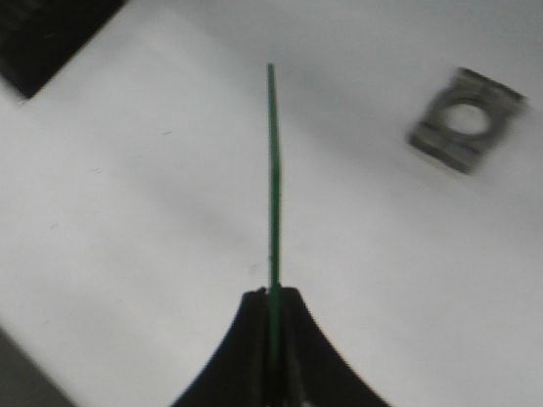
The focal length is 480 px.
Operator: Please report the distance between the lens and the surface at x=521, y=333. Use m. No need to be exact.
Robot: About 0.23 m.
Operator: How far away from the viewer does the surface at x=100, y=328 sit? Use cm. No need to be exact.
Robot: Maybe 26 cm.
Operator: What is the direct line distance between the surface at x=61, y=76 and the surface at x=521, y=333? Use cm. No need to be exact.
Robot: Roughly 31 cm.
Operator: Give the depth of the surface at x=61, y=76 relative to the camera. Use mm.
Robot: 317 mm from the camera.
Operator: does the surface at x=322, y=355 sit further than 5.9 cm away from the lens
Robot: Yes
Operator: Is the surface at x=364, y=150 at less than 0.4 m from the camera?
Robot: Yes
